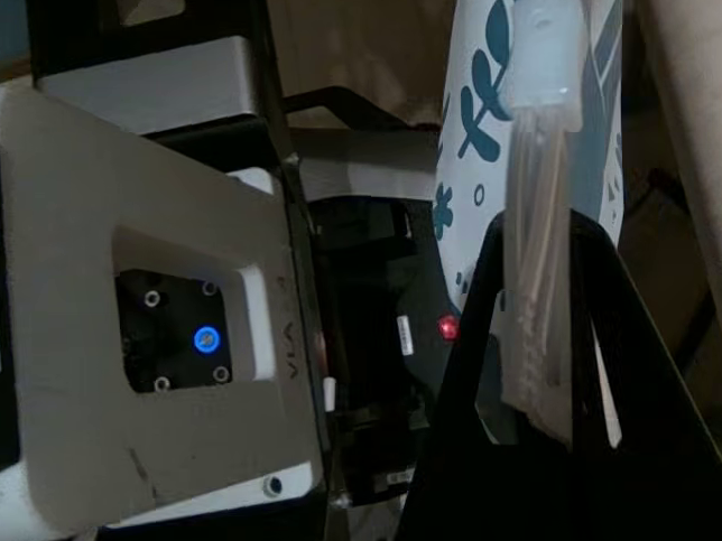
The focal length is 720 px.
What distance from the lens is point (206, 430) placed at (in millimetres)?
319

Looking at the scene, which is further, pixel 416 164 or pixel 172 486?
pixel 416 164

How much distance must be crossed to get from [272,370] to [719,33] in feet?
0.92

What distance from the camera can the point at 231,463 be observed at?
337 mm

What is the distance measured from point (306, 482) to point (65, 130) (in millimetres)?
252

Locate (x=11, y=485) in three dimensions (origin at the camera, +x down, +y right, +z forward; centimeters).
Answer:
(5.7, -9.2, 21.2)

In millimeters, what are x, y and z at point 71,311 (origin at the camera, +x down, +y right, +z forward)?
(13, -89, 245)

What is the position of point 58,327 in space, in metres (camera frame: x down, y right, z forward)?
(0.017, -0.090, 0.238)

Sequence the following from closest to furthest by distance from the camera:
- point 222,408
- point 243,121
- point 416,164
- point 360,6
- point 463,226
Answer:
point 463,226 → point 222,408 → point 243,121 → point 416,164 → point 360,6

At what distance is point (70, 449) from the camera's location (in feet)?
0.76

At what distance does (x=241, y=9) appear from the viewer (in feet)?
1.56

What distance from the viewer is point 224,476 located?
327 millimetres

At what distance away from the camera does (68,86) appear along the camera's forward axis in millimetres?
492

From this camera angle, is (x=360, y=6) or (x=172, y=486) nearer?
(x=172, y=486)

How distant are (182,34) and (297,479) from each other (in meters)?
0.29

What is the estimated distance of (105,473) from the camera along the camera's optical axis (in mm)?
246

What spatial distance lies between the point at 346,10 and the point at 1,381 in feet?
3.32

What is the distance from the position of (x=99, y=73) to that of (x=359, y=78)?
0.66m

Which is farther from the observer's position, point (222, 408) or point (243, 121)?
point (243, 121)

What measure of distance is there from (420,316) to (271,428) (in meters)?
0.41

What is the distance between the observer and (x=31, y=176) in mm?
237

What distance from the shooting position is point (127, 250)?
12.05 inches

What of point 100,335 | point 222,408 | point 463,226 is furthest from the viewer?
point 222,408
